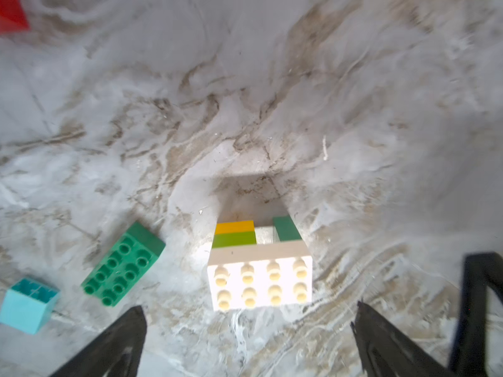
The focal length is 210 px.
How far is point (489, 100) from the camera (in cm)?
15.9
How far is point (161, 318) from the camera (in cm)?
20.7
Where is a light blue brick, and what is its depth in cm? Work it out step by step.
Pixel: (30, 300)
Endpoints: (19, 329), (37, 282)
Size in the image = sqrt((37 - 19)^2 + (329 - 282)^2) = 50 px
True size ≈ 4.2 cm
Distance from the camera = focal length * true size / size in the image = 210 * 4.2 / 50 = 17.6 cm
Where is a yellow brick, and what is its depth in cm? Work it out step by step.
Pixel: (239, 226)
Endpoints: (215, 229), (253, 225)
Size in the image = sqrt((253 - 215)^2 + (229 - 225)^2) = 38 px
True size ≈ 3.0 cm
Distance from the camera = focal length * true size / size in the image = 210 * 3.0 / 38 = 16.6 cm
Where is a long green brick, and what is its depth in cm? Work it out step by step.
Pixel: (134, 253)
Endpoints: (96, 296), (152, 233)
Size in the image = sqrt((152 - 96)^2 + (296 - 233)^2) = 84 px
True size ≈ 6.6 cm
Distance from the camera = focal length * true size / size in the image = 210 * 6.6 / 84 = 16.5 cm
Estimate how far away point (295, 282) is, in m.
0.130
